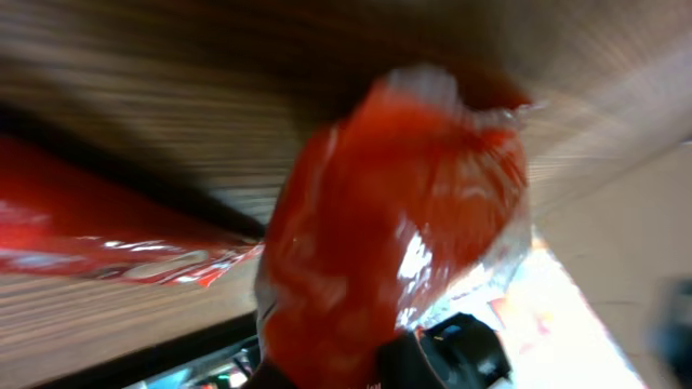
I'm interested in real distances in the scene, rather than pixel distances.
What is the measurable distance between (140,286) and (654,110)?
0.272 meters

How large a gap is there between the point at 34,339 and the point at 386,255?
135mm

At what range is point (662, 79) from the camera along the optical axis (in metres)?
0.145

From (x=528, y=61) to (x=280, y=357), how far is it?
85 mm

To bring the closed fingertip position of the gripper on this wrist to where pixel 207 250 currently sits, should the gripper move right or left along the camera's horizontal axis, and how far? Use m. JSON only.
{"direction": "left", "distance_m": 0.034}

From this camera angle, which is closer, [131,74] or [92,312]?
[131,74]

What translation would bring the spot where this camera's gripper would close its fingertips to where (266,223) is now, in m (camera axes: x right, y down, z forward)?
(-0.024, -0.025, 0.014)

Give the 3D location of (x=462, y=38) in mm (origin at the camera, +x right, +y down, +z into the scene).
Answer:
(21, -29, 64)

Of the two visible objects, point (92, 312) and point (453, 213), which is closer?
point (453, 213)

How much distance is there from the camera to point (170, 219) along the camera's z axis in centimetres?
7.2

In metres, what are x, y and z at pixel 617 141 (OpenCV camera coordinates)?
(0.196, -0.039, 0.250)

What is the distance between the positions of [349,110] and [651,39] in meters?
0.097

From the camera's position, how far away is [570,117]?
0.458 feet

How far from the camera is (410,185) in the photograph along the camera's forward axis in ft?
0.235

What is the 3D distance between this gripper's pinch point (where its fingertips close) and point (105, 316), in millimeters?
99

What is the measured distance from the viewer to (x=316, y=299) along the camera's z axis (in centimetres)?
7.1

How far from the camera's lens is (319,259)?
0.232 feet

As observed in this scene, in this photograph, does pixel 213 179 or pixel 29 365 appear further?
pixel 29 365

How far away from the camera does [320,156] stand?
2.75 inches

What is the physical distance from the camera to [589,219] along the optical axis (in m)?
0.773

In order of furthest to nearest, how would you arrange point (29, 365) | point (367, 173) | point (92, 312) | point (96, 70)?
point (29, 365) → point (92, 312) → point (367, 173) → point (96, 70)

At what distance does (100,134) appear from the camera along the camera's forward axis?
0.162 ft

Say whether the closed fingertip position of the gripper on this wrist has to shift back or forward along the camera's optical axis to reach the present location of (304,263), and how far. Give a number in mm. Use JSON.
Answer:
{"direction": "back", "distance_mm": 24}

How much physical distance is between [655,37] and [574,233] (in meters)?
0.835

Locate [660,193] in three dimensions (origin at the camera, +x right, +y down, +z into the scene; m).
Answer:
(0.606, -0.003, 0.671)

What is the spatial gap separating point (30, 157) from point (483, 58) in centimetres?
7.9

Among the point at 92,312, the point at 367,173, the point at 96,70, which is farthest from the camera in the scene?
the point at 92,312
